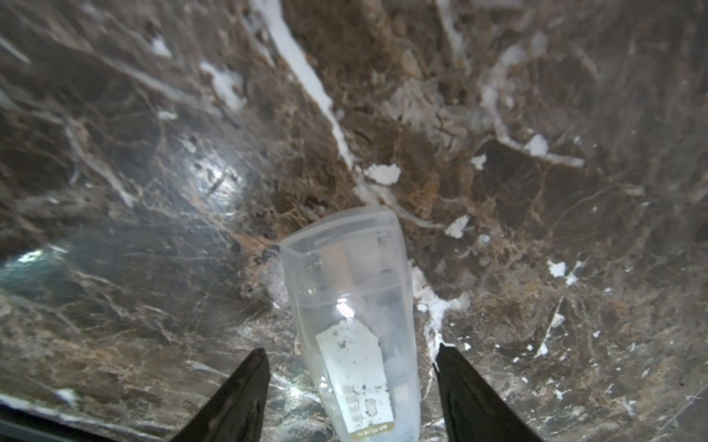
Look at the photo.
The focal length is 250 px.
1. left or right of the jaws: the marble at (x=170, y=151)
My answer: left.
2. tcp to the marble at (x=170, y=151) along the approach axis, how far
Around 1.3 cm to go.
